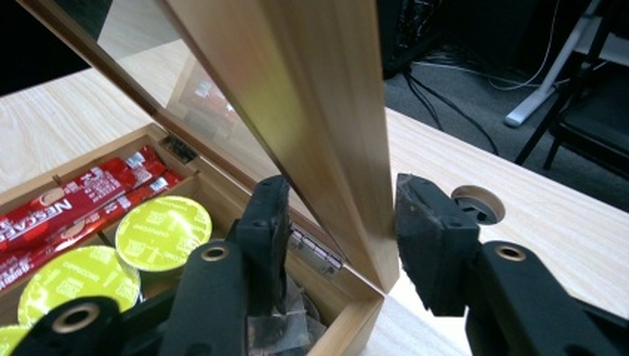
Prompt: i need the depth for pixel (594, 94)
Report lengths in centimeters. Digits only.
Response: 87.6

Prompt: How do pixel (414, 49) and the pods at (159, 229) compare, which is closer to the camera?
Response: pods at (159, 229)

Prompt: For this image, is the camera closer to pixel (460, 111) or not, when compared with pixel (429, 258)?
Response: No

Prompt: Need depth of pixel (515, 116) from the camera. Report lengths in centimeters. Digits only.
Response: 150.6

